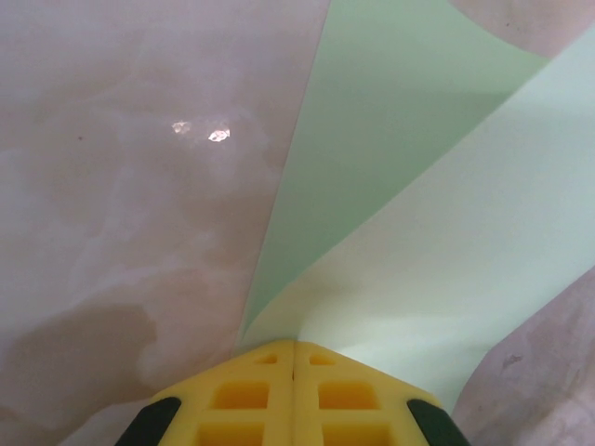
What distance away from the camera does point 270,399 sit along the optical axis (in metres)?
0.06

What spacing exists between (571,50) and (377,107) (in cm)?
7.9

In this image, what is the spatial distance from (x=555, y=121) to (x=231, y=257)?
0.368ft

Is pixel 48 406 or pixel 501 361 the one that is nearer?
pixel 48 406

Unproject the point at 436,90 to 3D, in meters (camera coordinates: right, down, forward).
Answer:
(0.036, -0.034, 0.091)

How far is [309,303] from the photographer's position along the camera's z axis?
0.300 ft

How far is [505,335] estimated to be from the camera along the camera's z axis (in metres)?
0.14

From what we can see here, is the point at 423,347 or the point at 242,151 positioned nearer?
the point at 242,151

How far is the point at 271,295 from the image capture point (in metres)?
0.09

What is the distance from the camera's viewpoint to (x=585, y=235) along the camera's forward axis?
149 mm

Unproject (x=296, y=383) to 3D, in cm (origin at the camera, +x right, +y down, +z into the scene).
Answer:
(0.1, 3.0, 7.0)

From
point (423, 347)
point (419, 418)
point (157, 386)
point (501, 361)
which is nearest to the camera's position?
point (419, 418)

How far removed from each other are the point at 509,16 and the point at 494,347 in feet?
0.38

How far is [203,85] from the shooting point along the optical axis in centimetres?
6.7

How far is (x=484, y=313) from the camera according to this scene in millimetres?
128

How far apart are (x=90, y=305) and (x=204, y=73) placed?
4.8 centimetres

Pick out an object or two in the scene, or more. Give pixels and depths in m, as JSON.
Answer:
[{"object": "paper", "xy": [419, 232], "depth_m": 0.101}]

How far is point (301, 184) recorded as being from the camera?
0.08m
